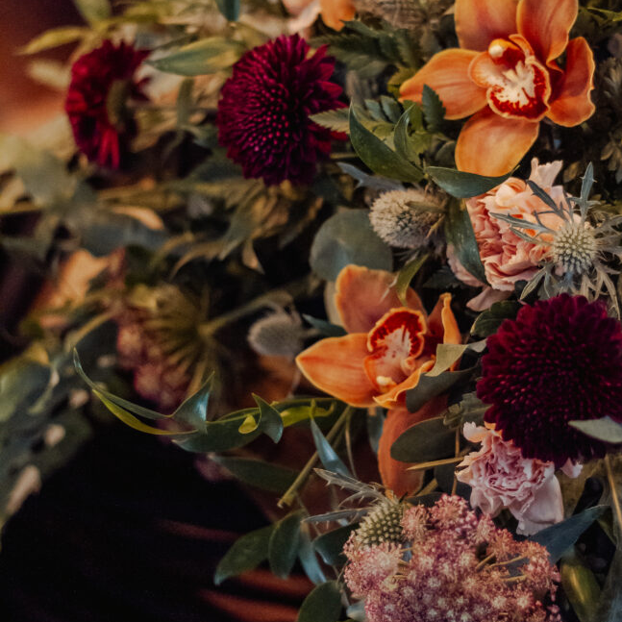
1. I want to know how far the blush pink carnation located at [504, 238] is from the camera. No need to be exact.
17 inches
